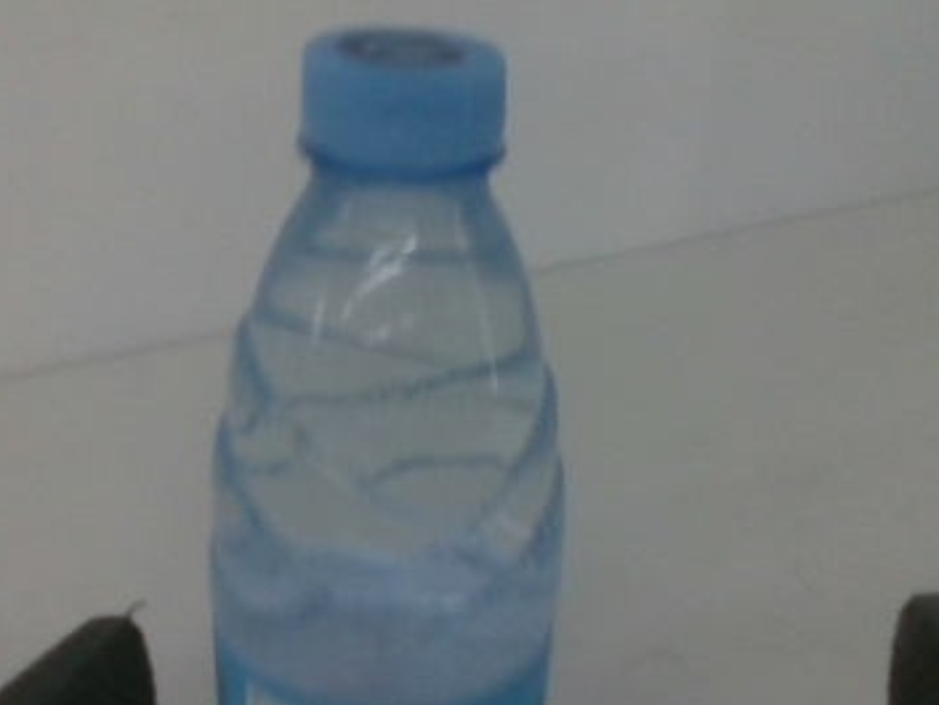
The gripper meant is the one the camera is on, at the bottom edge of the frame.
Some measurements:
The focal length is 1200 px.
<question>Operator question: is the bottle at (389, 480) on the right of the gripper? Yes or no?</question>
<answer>No.</answer>
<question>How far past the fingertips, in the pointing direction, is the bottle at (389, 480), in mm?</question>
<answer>Still 72 mm.</answer>
